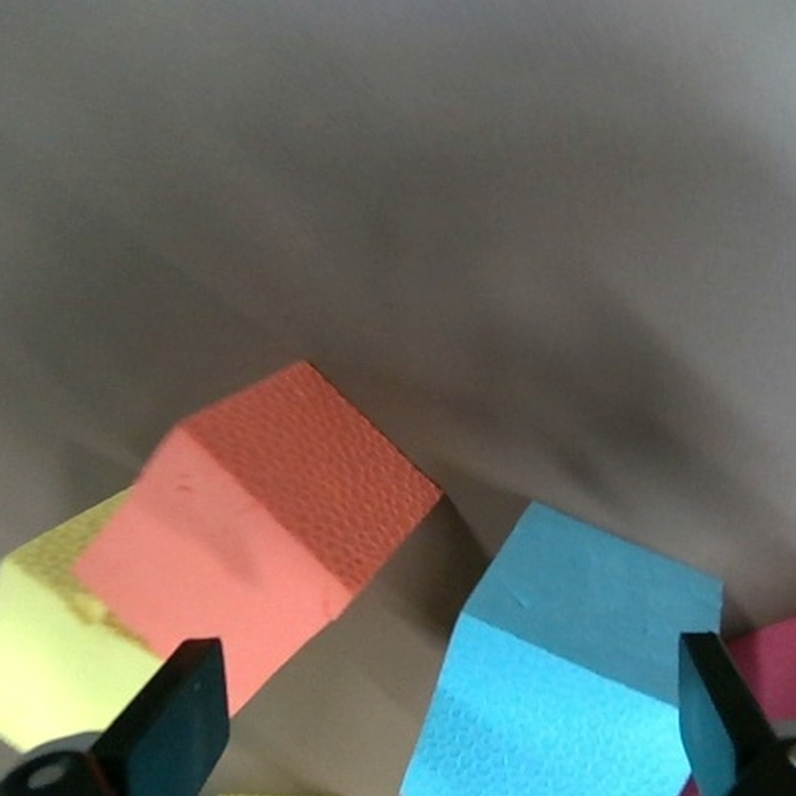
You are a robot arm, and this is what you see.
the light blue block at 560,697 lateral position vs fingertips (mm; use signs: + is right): 23
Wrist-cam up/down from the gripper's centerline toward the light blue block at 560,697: down
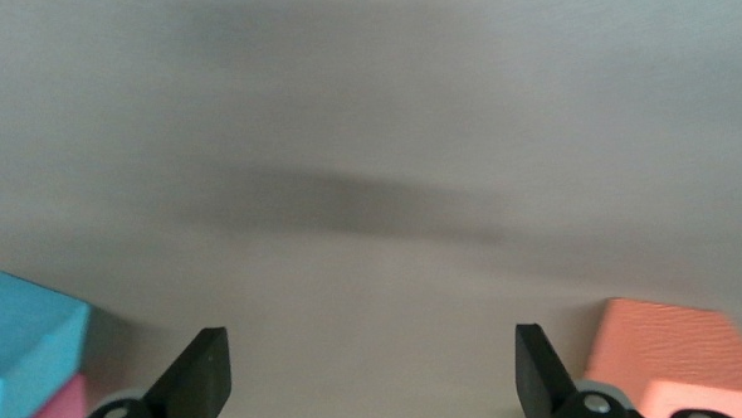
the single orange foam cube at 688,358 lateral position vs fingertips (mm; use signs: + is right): 146
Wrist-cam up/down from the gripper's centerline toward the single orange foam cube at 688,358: down
